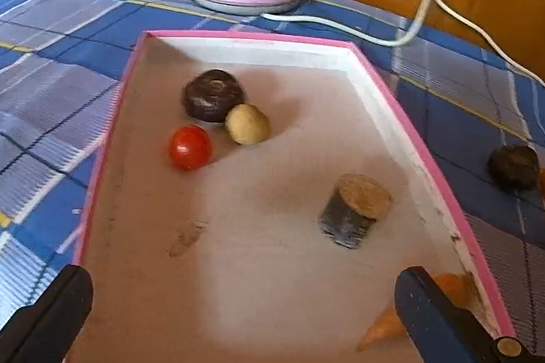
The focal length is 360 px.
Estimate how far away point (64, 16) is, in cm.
39.6
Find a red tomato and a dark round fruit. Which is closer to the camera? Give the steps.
Red tomato: at (189, 148), depth ≈ 20.4 cm
Dark round fruit: at (214, 95), depth ≈ 23.6 cm
Depths: 20.4 < 23.6
Closer to the camera: red tomato
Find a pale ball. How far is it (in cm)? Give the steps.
Position in the image: (247, 123)
Edge pixels: (236, 106), (258, 143)
Span in the image = √((258 - 236)² + (143 - 106)²) = 43 px
Actual span ≈ 2.7 cm
Distance = focal length · actual span / span in the image = 360 · 2.7 / 43 = 22.6 cm
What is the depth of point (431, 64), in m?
0.382
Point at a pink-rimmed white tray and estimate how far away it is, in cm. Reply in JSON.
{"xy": [387, 101], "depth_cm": 25.0}
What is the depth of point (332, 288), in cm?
16.6
